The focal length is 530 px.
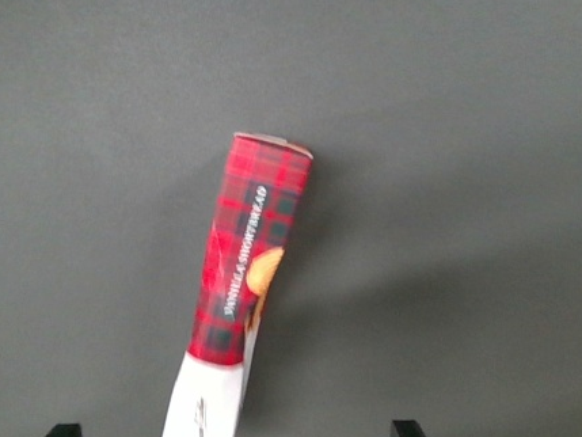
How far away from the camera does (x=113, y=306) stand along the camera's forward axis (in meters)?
0.376

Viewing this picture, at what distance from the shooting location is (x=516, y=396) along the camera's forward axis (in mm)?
394

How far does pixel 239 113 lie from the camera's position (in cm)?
35.7

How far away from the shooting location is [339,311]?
38.1 centimetres

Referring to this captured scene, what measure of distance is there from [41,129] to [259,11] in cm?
16.6

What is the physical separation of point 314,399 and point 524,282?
176 millimetres

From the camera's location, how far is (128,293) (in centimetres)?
37.5

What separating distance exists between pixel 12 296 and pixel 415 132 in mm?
309

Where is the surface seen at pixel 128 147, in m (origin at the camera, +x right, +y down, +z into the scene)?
(-0.111, -0.048, 0.359)

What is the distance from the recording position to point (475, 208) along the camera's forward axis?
372mm

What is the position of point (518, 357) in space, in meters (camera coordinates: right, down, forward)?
(0.169, 0.104, 0.390)

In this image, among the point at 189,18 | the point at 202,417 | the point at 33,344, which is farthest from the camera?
the point at 33,344

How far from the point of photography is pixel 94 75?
1.151ft

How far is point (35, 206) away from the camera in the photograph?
1.192 ft

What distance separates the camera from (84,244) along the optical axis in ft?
1.209

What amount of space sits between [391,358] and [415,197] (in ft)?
0.396

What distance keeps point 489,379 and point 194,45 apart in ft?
1.044

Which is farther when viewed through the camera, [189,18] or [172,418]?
[189,18]

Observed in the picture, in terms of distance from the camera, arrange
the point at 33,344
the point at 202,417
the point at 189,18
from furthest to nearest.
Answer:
the point at 33,344, the point at 189,18, the point at 202,417

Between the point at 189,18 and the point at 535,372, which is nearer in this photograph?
the point at 189,18

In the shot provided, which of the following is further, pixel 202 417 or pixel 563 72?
pixel 563 72

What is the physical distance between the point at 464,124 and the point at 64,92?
0.269 m

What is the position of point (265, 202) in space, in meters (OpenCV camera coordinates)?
(-0.013, -0.007, 0.263)
